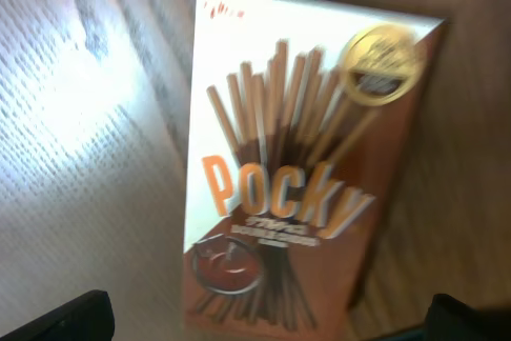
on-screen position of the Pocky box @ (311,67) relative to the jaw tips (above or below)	above
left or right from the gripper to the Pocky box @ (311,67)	right
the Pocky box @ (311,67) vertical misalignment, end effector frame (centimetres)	up: 5.9
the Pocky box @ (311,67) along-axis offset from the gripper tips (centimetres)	4.8
